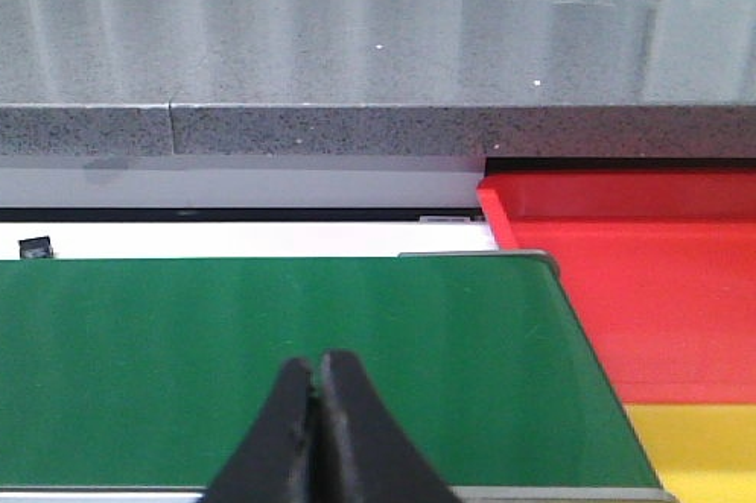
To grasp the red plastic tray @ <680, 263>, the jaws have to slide right.
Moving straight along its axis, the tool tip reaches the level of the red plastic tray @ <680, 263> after 351 mm.
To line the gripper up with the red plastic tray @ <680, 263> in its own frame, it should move 234 mm right and 135 mm down.
